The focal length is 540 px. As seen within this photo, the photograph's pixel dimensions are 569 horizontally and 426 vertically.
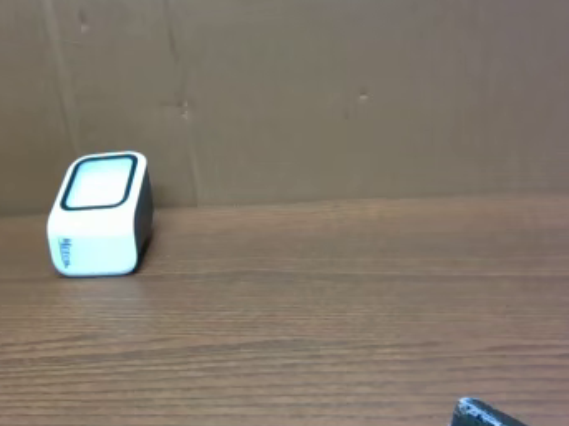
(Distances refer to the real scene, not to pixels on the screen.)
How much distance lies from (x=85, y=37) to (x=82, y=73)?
41mm

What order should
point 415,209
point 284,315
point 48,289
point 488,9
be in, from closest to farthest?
point 284,315, point 48,289, point 488,9, point 415,209

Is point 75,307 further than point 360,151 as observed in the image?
No

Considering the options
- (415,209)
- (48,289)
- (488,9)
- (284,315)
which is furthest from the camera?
(415,209)

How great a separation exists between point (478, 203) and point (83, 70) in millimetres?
455

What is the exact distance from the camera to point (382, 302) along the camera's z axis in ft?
1.476

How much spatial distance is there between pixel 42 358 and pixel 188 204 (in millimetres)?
297

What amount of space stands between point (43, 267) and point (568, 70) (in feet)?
1.806

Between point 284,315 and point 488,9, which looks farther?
point 488,9

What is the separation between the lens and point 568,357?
0.384 m

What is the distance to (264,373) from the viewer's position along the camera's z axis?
376 millimetres

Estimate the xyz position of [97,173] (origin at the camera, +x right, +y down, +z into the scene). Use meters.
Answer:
(-0.196, -0.042, 0.541)

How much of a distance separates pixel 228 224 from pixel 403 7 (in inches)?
10.92

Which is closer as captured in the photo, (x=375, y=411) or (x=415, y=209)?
(x=375, y=411)

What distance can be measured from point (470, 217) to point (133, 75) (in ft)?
1.267

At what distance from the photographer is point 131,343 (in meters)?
0.409

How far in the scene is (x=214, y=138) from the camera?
61.7 cm

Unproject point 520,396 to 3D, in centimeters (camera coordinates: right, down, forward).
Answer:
(13.9, 11.2, 35.2)

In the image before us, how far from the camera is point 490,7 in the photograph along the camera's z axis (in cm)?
54.8

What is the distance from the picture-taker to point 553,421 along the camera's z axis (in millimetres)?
334

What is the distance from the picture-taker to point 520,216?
1.885 ft

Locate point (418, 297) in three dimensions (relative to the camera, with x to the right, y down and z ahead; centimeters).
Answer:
(10.3, 6.8, 45.2)

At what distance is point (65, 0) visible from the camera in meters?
0.563
